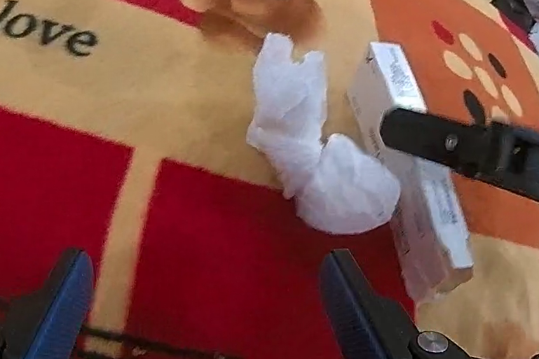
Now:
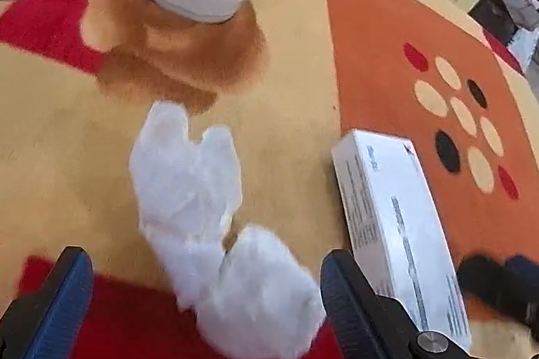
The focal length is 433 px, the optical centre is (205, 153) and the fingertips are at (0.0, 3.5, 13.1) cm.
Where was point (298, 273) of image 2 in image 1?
[377, 166]
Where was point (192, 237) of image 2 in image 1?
[299, 133]
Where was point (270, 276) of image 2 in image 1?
[358, 165]
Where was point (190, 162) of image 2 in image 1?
[298, 75]
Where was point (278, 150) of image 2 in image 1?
[342, 92]
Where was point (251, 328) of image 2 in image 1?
[346, 204]
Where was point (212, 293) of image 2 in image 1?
[315, 177]
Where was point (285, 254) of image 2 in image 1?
[364, 154]
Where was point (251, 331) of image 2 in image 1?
[345, 206]
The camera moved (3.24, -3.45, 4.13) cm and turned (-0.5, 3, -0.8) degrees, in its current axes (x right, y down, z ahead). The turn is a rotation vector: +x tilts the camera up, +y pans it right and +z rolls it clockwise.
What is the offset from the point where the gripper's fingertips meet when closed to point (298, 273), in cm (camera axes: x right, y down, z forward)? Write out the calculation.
In image 1: (377, 166)
Lens distortion: small
Corrected for the turn = (377, 166) rotated by (0.5, -3, 0.8) degrees = (351, 164)
Disparity in y = 164 - 273 = -109 px
Pixels from centre = 164 - 153 = 11 px
Depth = (focal length * move down - pixels from centre * move ahead) / disparity = (433 * (-3.45) - 11 * 4.13) / (-109) = (-1493.85 - 45.43) / (-109) = -1539.28 / (-109) = 14.1 cm
Right of the camera ~ 3.2 cm
Down from the camera ~ 4.1 cm
From the fingertips = (right, down, depth) - fingertips = (3.2, 4.1, 14.1) - (0.0, 3.5, 13.1) = (3.2, 0.6, 1.0) cm
Between the fingers? maybe
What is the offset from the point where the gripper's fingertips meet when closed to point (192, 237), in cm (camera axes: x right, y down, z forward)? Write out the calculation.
In image 1: (299, 133)
Lens distortion: small
Corrected for the turn = (299, 133) rotated by (0.5, -3, 0.8) degrees = (276, 131)
Disparity in y = 131 - 237 = -106 px
Pixels from centre = 131 - 153 = -22 px
Depth = (focal length * move down - pixels from centre * move ahead) / disparity = (433 * (-3.45) - (-22) * 4.13) / (-106) = (-1493.85 - (-90.86)) / (-106) = -1402.99 / (-106) = 13.2 cm
Right of the camera = (x - centre x) * depth / focal length = (192 - 205) * 13.2 / 433 = -0.4 cm
Down from the camera = (y - centre y) * depth / focal length = (237 - 153) * 13.2 / 433 = 2.6 cm
From the fingertips = (right, down, depth) - fingertips = (-0.4, 2.6, 13.2) - (0.0, 3.5, 13.1) = (-0.4, -0.9, 0.1) cm
Between the fingers? yes
